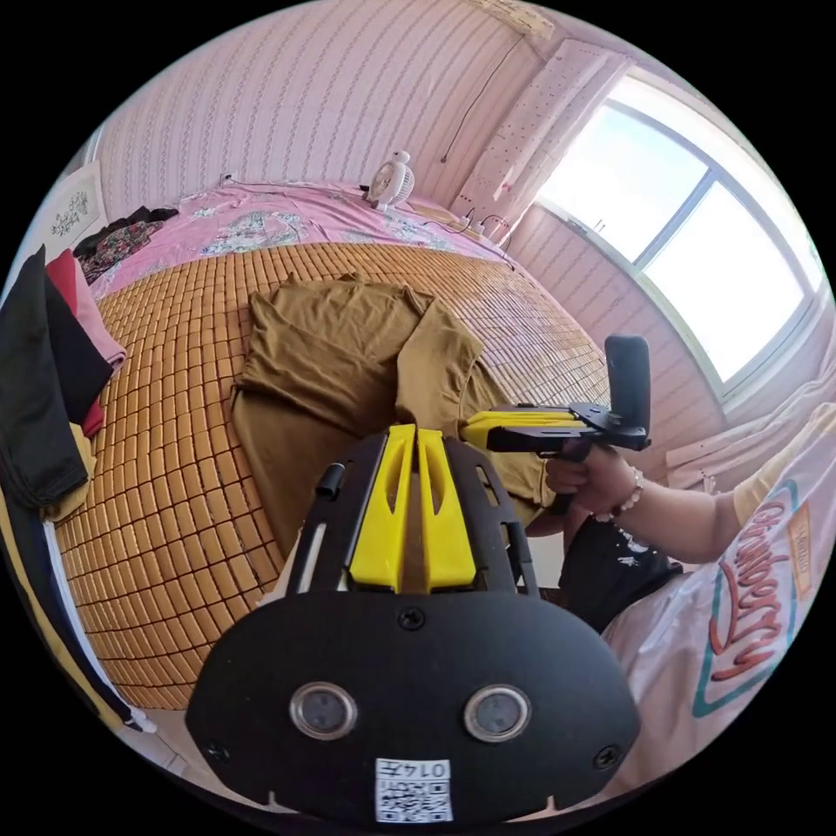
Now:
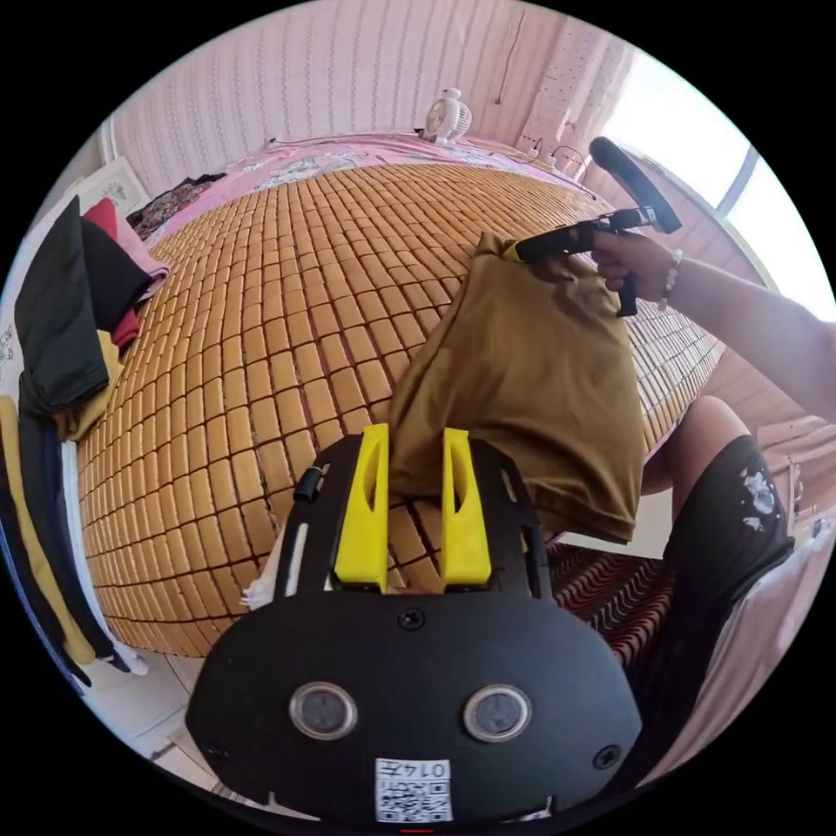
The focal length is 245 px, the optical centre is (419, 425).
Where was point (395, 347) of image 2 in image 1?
hidden
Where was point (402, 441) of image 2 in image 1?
hidden
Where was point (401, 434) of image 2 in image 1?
hidden
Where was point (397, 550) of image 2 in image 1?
hidden
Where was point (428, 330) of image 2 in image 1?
hidden
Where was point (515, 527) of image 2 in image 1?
on the gripper
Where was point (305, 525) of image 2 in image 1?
on the gripper
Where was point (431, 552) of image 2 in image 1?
hidden
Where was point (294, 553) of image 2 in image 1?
on the gripper
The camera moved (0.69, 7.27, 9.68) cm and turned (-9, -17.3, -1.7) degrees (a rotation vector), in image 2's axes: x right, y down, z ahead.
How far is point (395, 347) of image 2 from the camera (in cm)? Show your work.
Match in image 1: hidden, so can't triangulate
Depth ≈ 19.1 cm
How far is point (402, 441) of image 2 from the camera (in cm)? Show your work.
Match in image 1: hidden, so can't triangulate
Depth ≈ 16.6 cm
